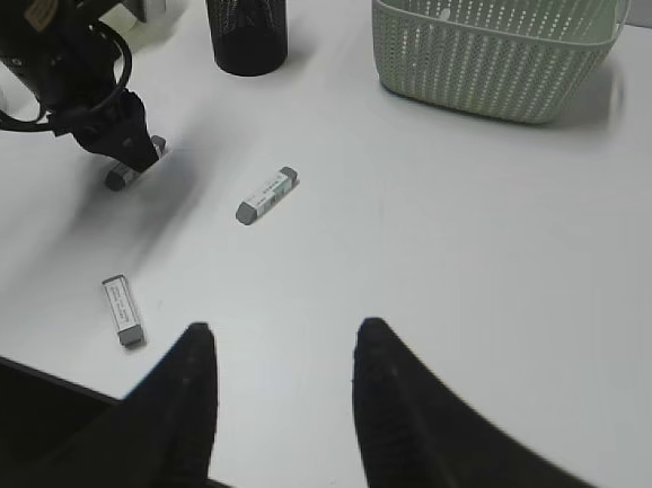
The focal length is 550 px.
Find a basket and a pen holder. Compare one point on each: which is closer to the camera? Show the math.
Basket: pixel (494, 55), depth ~ 45.6 cm
Pen holder: pixel (249, 34), depth ~ 52.4 cm
Compare the depths: 45.6 < 52.4
Closer: basket
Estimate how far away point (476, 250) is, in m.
0.416
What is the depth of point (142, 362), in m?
0.365
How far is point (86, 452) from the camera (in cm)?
7.2
